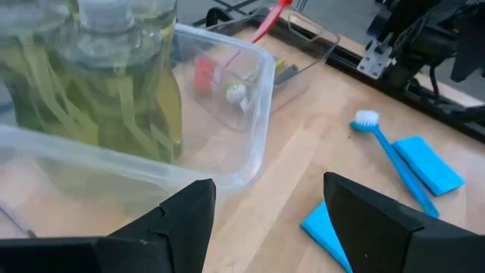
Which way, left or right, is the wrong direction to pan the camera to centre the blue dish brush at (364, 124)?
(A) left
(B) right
A
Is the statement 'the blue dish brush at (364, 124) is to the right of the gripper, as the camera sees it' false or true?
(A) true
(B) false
A
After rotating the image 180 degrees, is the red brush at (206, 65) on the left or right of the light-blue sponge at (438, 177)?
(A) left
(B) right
B
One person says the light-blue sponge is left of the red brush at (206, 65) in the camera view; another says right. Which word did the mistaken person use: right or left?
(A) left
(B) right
A
